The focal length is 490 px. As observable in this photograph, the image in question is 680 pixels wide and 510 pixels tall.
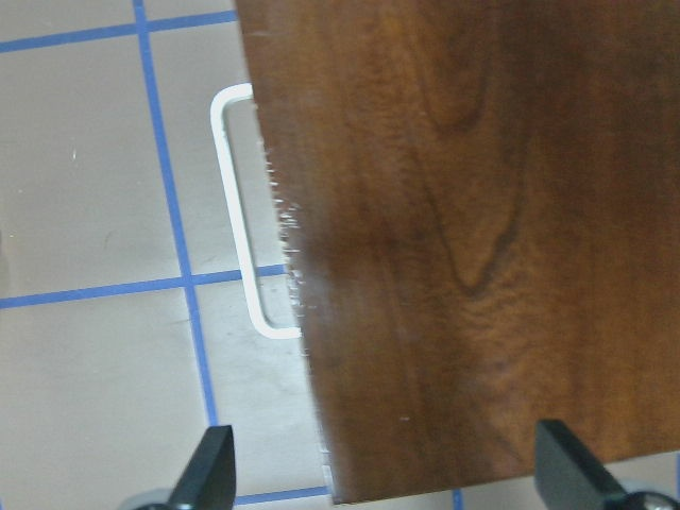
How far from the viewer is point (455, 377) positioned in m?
0.28

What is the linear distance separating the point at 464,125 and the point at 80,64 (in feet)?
1.26

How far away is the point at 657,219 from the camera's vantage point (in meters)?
0.27

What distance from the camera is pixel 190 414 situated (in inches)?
19.85

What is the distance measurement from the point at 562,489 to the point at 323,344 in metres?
0.17

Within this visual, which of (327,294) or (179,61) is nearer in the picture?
(327,294)

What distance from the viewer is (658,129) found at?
0.27 m

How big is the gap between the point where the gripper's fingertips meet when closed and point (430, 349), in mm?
125

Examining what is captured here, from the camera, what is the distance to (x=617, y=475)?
0.53 m

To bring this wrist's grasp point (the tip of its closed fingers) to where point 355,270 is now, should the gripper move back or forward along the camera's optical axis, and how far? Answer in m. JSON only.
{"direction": "forward", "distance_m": 0.112}

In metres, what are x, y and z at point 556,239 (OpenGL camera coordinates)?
(0.118, 0.010, -0.273)

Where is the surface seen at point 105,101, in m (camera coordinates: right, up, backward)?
(-0.223, 0.146, -0.463)

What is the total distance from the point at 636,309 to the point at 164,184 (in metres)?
0.40

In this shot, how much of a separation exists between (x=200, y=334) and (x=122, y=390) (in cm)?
10.0

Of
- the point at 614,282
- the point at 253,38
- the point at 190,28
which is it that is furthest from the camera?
the point at 190,28

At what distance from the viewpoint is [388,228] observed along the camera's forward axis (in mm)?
270

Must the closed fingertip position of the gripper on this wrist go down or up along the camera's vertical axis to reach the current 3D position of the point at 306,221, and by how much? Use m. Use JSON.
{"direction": "up", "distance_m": 0.077}

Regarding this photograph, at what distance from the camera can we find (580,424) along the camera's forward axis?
288mm

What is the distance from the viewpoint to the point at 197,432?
50.7 centimetres

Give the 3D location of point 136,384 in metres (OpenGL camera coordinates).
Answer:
(-0.209, -0.129, -0.499)

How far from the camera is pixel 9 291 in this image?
486 millimetres

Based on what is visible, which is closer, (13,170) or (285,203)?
(285,203)

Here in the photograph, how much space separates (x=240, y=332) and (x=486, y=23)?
1.165 feet

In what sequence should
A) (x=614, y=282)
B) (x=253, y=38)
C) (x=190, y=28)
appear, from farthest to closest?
(x=190, y=28), (x=614, y=282), (x=253, y=38)

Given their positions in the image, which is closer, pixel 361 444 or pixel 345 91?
pixel 345 91

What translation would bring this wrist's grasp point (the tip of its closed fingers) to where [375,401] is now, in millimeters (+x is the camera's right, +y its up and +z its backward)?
(6, -25, -122)

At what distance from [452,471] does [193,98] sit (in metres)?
0.38
